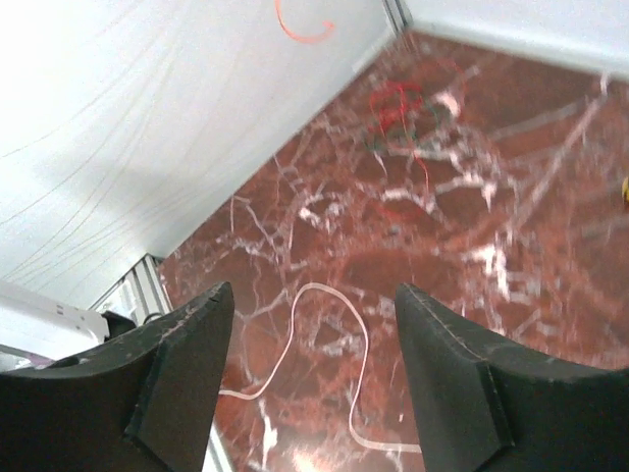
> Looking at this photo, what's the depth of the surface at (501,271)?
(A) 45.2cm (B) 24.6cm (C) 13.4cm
(A)
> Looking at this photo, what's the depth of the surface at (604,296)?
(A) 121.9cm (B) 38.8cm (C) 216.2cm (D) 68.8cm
(B)
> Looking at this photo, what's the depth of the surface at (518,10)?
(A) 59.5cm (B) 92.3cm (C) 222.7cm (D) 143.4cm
(A)
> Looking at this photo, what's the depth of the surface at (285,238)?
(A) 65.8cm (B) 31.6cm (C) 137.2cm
(A)
